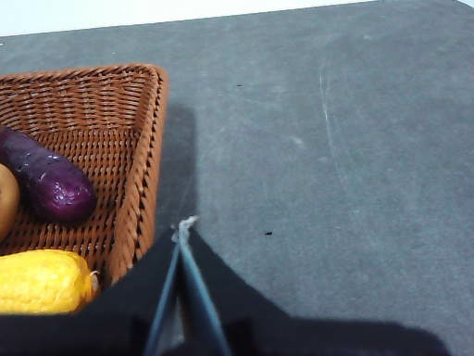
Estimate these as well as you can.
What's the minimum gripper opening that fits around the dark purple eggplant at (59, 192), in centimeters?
~3.5 cm
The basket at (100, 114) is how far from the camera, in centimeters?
~40.3 cm
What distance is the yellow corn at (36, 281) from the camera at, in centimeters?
~20.5 cm
